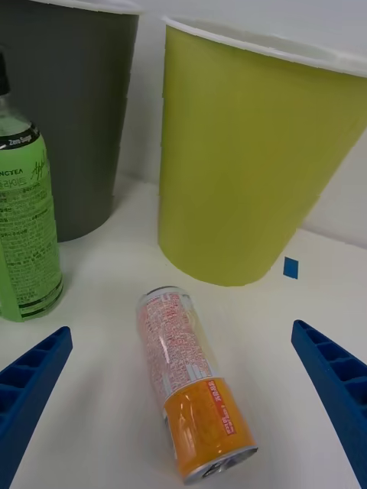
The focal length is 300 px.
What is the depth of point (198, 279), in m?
0.34
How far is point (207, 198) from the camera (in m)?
0.27
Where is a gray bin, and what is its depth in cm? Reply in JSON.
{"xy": [76, 77], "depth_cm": 23.7}
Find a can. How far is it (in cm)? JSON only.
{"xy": [204, 423], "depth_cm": 18.3}
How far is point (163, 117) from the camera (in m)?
0.28
